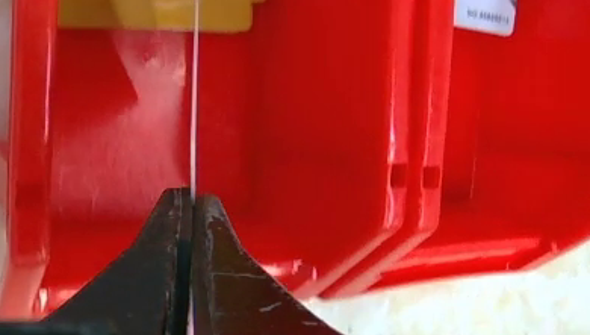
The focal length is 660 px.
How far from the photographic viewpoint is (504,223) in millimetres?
309

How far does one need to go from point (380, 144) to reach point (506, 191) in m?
0.133

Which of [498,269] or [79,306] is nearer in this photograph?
[79,306]

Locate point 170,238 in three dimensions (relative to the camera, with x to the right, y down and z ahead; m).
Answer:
(-0.021, 0.012, 0.109)

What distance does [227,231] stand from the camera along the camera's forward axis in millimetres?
118

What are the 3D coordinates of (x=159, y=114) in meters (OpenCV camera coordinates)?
(-0.052, -0.020, 0.246)

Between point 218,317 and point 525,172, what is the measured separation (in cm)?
25.8

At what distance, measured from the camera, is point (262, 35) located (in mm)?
258

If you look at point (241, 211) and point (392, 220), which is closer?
point (392, 220)

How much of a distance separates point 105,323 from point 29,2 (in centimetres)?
9.8

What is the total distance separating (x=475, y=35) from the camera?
32.1cm

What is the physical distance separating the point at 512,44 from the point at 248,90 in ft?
0.423

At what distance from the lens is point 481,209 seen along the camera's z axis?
322 mm

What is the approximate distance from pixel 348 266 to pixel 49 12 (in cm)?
13.3

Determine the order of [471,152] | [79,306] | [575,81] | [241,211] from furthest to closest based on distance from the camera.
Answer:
[471,152], [575,81], [241,211], [79,306]

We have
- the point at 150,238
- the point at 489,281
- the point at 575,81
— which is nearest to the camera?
the point at 150,238

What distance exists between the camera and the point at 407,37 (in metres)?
0.206

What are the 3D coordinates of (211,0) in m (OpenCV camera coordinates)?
(-0.031, -0.062, 0.237)

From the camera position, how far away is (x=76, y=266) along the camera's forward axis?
0.199 meters

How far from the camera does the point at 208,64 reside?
0.252m

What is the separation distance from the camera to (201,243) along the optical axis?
0.355 ft

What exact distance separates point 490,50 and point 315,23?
0.122 metres

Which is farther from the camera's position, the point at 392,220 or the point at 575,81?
the point at 575,81
